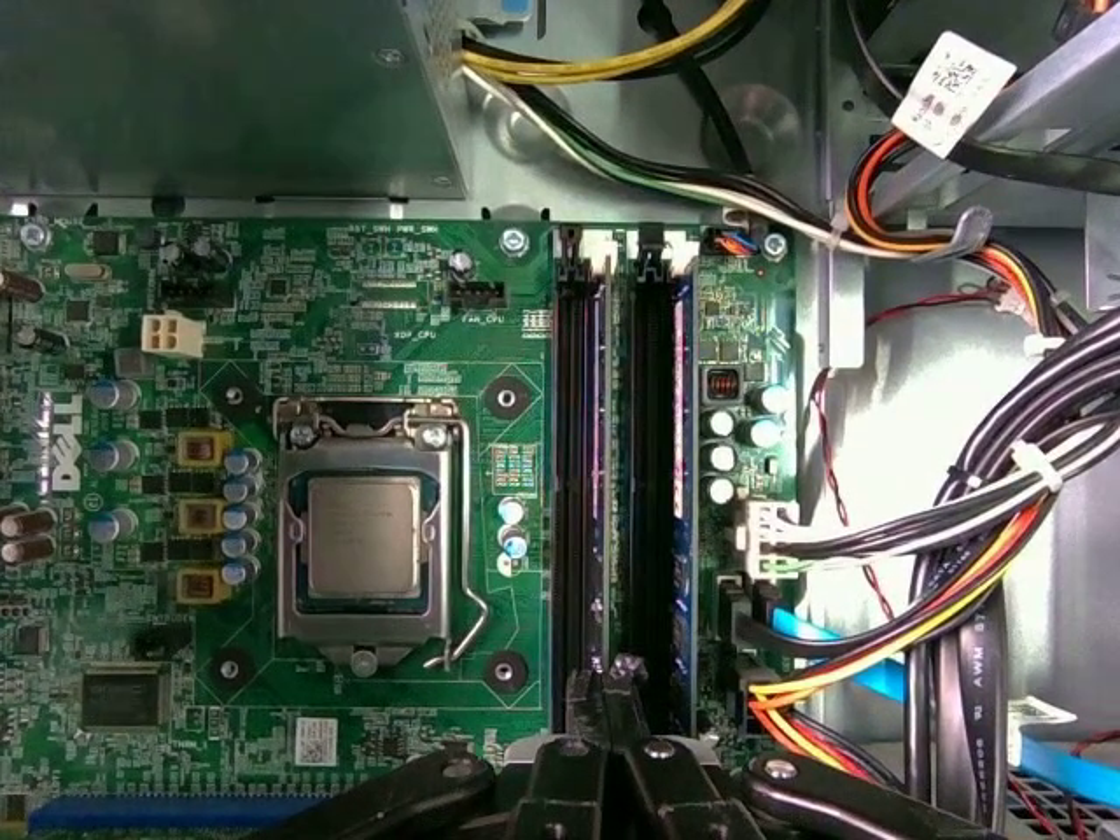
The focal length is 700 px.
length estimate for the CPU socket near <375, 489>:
2.8 inches
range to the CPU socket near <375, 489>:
7.3 inches
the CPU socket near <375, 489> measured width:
2.0 inches
